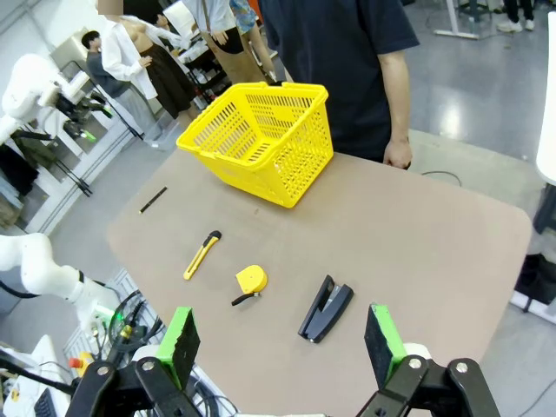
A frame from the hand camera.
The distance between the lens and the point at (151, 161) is 132 inches.
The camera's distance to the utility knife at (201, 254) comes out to 30 inches.
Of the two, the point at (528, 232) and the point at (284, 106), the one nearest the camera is the point at (528, 232).
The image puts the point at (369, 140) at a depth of 36 inches.
